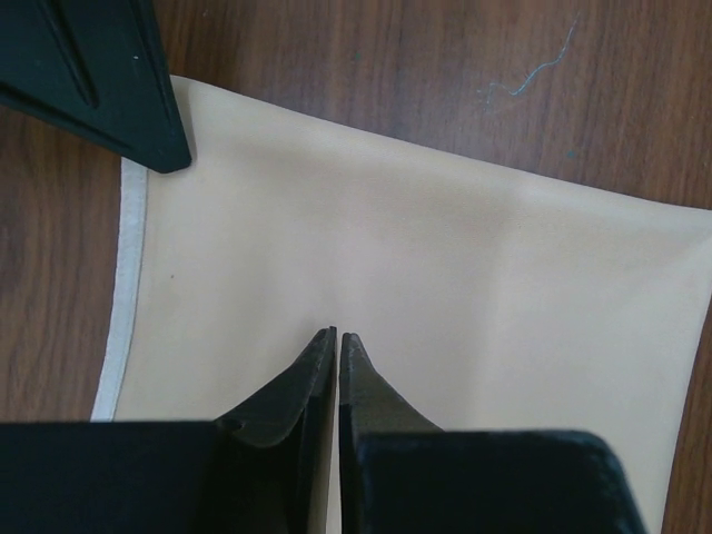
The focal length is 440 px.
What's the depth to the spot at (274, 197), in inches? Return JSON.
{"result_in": 7.1}
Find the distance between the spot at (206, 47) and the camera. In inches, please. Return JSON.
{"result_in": 6.9}
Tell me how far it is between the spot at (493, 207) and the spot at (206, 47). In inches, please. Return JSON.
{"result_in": 5.4}
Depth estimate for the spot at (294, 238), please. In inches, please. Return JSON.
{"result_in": 7.1}
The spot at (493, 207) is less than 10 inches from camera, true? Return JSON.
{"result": true}
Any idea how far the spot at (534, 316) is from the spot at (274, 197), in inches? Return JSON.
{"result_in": 4.8}
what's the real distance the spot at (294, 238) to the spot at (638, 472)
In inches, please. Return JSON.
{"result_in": 7.3}
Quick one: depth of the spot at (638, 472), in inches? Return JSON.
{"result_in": 7.6}
